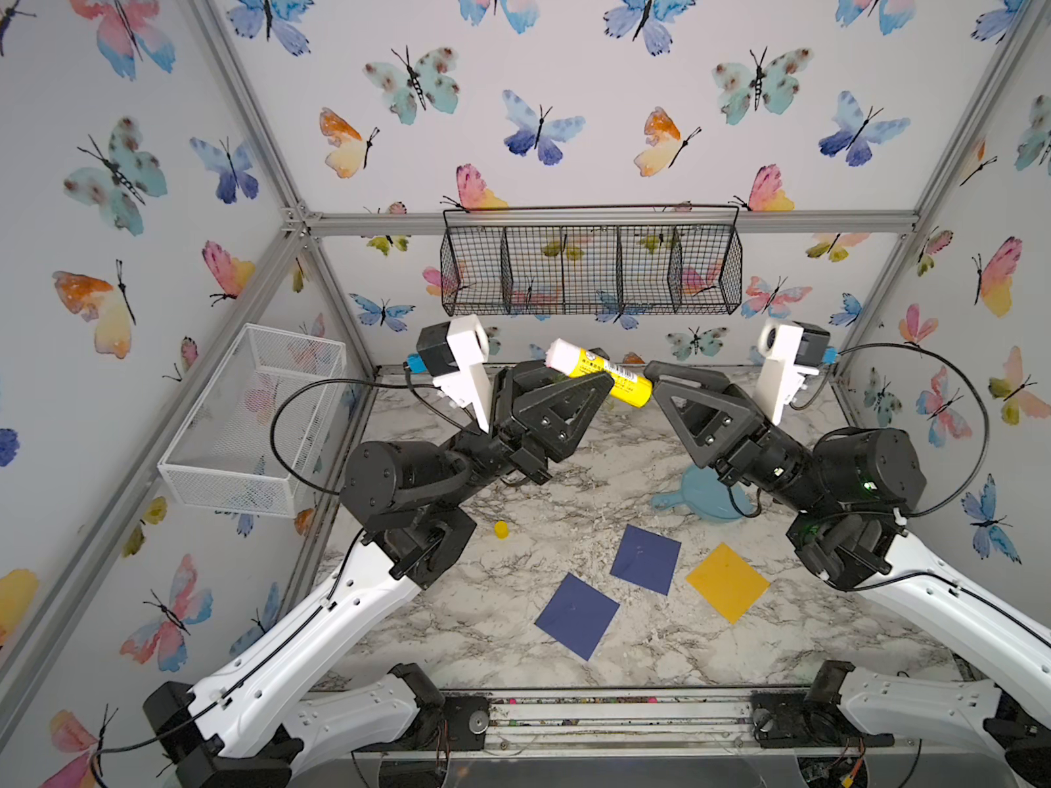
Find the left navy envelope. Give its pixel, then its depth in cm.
(577, 614), 86.8 cm
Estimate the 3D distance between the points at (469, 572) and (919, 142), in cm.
110.4
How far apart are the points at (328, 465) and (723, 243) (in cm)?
96.1
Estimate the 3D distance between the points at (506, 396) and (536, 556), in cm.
59.1
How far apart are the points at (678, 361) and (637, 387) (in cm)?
89.2
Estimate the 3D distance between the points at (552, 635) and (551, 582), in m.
0.09
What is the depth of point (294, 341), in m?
0.78
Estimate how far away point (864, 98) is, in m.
0.82
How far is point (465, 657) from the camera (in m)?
0.82
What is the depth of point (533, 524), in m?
0.97
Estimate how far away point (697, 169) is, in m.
0.91
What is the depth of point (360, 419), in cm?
118.9
